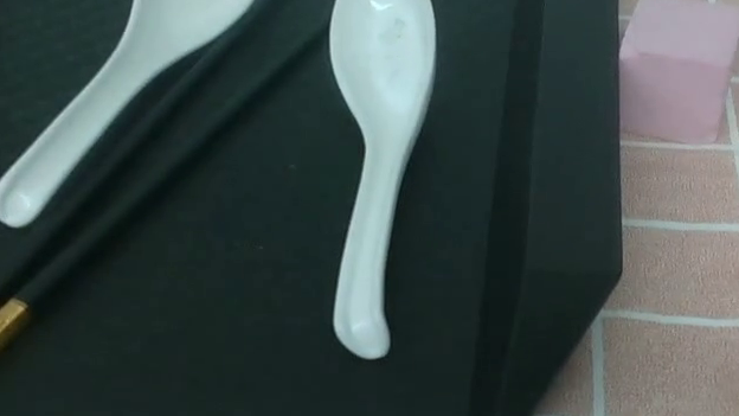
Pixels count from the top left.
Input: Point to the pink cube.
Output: (x=676, y=84)
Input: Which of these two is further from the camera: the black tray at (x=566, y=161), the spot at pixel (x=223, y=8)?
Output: spot at pixel (x=223, y=8)
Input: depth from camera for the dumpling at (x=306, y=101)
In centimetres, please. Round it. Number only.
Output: Not found
